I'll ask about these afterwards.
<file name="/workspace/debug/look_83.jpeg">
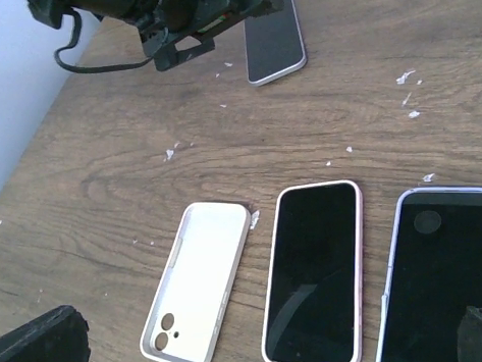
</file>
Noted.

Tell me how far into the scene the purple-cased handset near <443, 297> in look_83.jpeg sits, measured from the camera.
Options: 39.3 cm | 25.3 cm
25.3 cm
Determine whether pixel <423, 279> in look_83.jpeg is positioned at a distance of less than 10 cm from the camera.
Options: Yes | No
No
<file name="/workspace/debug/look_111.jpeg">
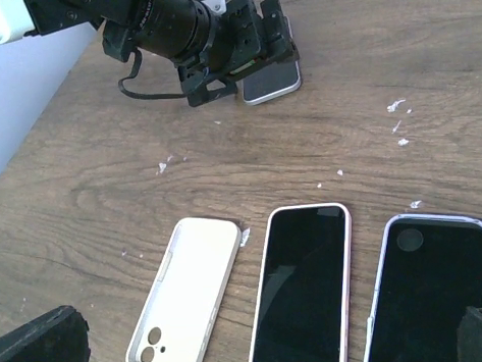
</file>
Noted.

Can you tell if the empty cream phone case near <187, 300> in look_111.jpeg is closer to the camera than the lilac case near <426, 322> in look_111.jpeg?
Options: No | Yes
No
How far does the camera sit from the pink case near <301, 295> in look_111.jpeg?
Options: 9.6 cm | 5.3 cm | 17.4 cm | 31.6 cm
31.6 cm
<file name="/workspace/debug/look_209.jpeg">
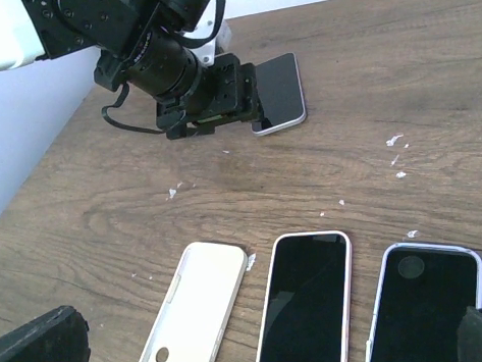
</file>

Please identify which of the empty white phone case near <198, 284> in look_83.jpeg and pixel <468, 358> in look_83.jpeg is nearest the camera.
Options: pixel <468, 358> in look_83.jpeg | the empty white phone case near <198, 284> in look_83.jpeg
pixel <468, 358> in look_83.jpeg
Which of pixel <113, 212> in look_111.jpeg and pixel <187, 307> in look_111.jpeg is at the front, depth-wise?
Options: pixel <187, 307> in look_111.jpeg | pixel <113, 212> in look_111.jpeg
pixel <187, 307> in look_111.jpeg
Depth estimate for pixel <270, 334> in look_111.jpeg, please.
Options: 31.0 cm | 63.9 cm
31.0 cm
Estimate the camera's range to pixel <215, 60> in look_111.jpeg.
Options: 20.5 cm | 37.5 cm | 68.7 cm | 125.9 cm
37.5 cm
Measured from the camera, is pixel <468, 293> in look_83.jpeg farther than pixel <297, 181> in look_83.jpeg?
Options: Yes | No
No
